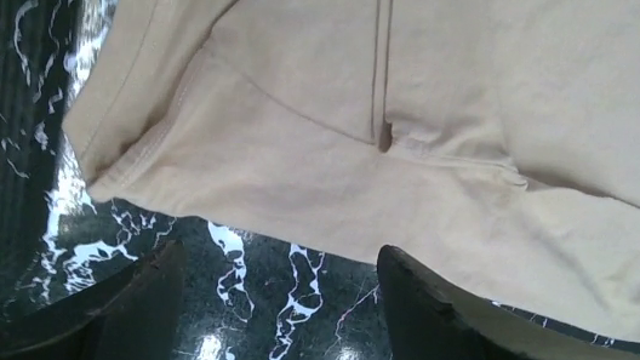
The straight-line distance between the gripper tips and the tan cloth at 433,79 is 18 centimeters.
